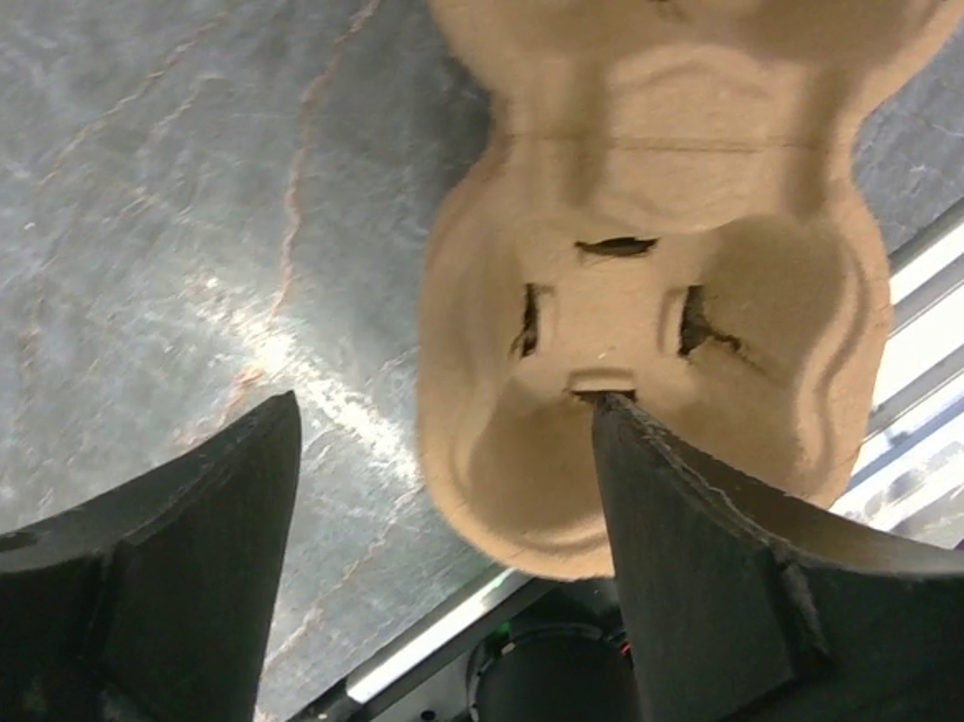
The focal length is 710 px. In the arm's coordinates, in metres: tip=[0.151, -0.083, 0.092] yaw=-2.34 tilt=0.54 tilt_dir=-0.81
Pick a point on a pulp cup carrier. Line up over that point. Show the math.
Pulp cup carrier: at (656, 178)
Going straight down, the gripper lands at: (444, 388)
Error right in the picture ≈ 0.042 m
Error up in the picture ≈ 0.046 m
Picture right, in the arm's axes = (cos(yaw), sin(yaw)) = (cos(-2.34), sin(-2.34)) = (-0.696, -0.718)
Picture up, in the arm's axes = (-sin(yaw), cos(yaw)) = (0.718, -0.696)
Move = error right × picture right + error up × picture up = 0.042 × (-0.696, -0.718) + 0.046 × (0.718, -0.696) = (0.004, -0.062) m
Target = tip + move = (0.151, -0.083) + (0.004, -0.062) = (0.155, -0.145) m
Length of the move = √(0.004² + (-0.062)²) = 0.062 m
Lined up before moving (within 0.02 m)? 0.062 ≥ 0.02, so no
